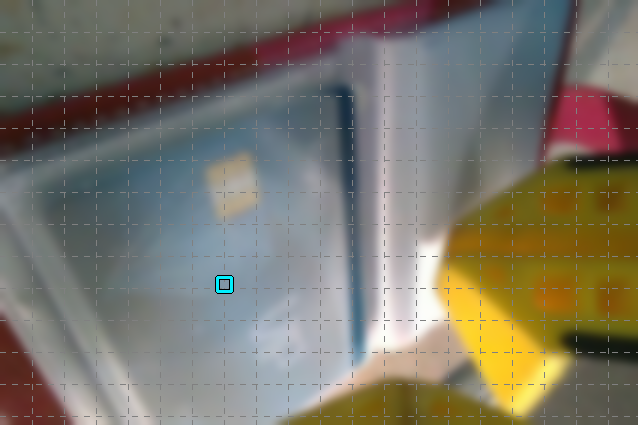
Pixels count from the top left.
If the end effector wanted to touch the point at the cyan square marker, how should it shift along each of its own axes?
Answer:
The move that takes the tool tip to the point at the cyan square marker, in its own frame, is 34 mm left, 17 mm up and 13 mm forward.
